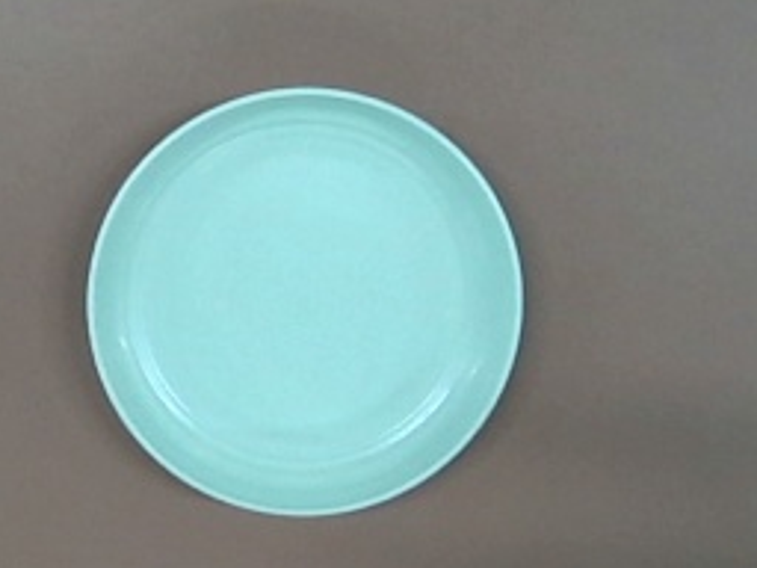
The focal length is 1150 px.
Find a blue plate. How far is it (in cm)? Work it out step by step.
Position in the image: (309, 270)
Edges: (90, 301), (521, 301)
Span in the image = 521 - 90 = 431 px
Real span ≈ 19.7 cm
Depth = focal length · real span / span in the image = 1150 · 19.7 / 431 = 52.6 cm
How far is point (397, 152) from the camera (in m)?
0.52
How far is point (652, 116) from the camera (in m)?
0.52
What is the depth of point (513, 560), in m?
0.57
